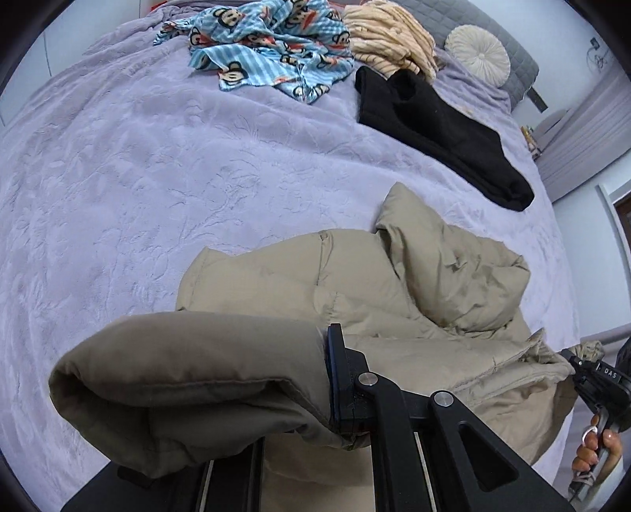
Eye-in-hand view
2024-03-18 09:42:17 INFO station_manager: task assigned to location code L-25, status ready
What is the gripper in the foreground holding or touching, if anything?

A beige padded jacket

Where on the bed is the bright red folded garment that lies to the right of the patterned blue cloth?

The folded garment to the right of the blue cloth is black, not bright red, and it lies on the right side of the bed towards the far end.

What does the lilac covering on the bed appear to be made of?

Soft, plush fabric

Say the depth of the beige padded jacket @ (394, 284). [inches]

8.6

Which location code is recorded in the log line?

L-25

